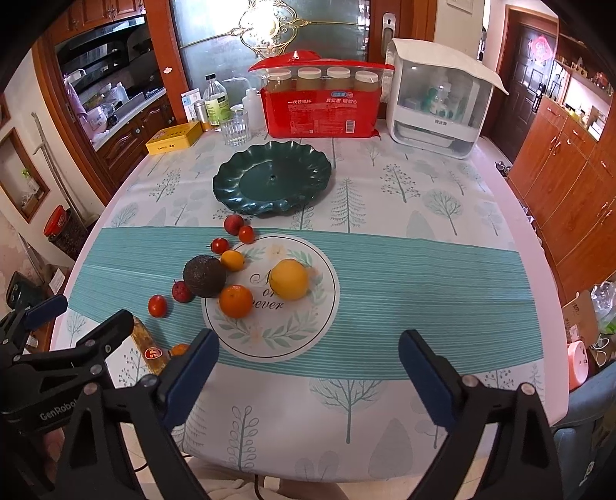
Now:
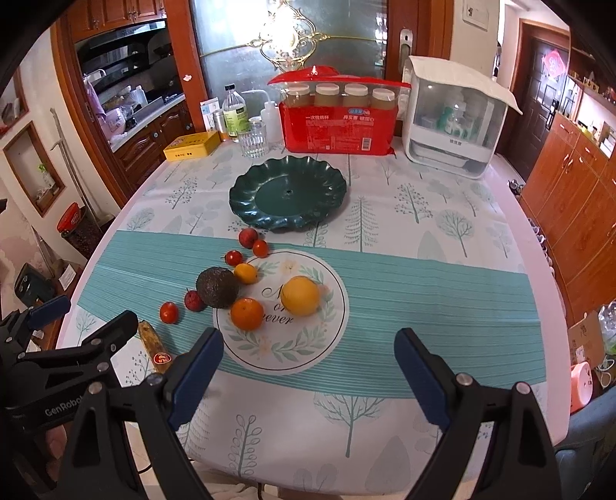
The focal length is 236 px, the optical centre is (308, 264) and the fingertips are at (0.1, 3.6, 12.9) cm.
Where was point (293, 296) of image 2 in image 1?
[282, 280]
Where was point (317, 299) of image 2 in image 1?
[306, 282]
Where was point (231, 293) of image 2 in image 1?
[218, 282]
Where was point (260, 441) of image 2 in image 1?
[257, 432]
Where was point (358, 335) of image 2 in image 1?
[350, 317]
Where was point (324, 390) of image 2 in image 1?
[319, 375]
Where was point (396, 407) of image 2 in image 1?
[393, 389]
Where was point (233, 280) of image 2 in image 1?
[220, 268]
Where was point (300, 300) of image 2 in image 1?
[289, 283]
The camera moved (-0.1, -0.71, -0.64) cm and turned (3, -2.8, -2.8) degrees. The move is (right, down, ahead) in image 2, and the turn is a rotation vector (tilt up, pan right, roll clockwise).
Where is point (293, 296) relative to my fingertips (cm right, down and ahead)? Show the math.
In image 1: (282, 280)
Lens distortion: small
With the camera's turn undone = (282, 280) rotated by (-3, 2.8, 2.8) degrees = (292, 291)
Shift in y = 291 - 296 = -5 px, too small to triangulate
Depth by eye ≈ 30.0 cm
Right of the camera = (x - centre x) * depth / focal length = (293 - 308) * 30.0 / 236 = -1.9 cm
Down from the camera = (y - centre y) * depth / focal length = (296 - 264) * 30.0 / 236 = 4.1 cm
From the fingertips = (right, down, depth) - fingertips = (-1.9, 4.1, 30.0) - (0.1, 3.6, 12.9) = (-2.0, 0.5, 17.1) cm
Would the fingertips close on that exact spot? no
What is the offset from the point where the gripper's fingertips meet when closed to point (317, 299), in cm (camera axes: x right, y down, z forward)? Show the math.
In image 1: (306, 282)
Lens distortion: small
With the camera's turn undone = (306, 282) rotated by (-3, 2.8, 2.8) degrees = (316, 295)
Shift in y = 295 - 299 = -4 px, too small to triangulate
Depth by eye ≈ 30.7 cm
Right of the camera = (x - centre x) * depth / focal length = (317 - 308) * 30.7 / 236 = 1.2 cm
Down from the camera = (y - centre y) * depth / focal length = (299 - 264) * 30.7 / 236 = 4.6 cm
From the fingertips = (right, down, depth) - fingertips = (1.2, 4.6, 30.7) - (0.1, 3.6, 12.9) = (1.1, 1.0, 17.8) cm
Would the fingertips close on that exact spot? no
